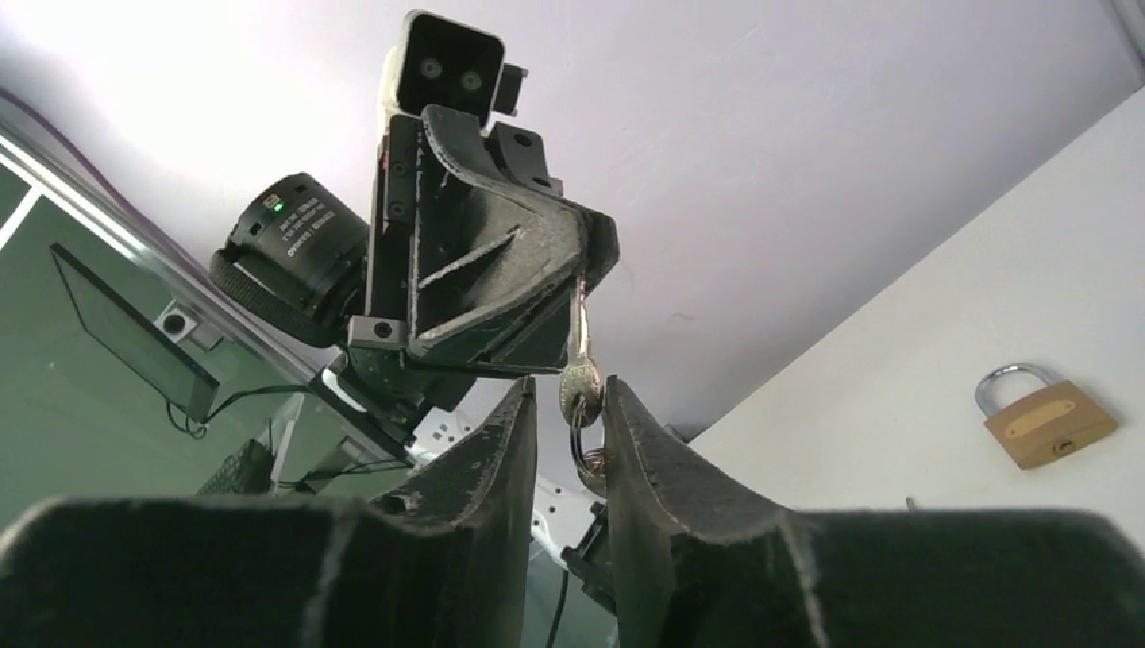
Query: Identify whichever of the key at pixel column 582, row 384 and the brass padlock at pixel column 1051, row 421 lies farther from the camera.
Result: The brass padlock
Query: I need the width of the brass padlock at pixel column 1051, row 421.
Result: 2.6 inches
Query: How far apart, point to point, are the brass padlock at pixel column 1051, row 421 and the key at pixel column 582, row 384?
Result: 18.0 inches
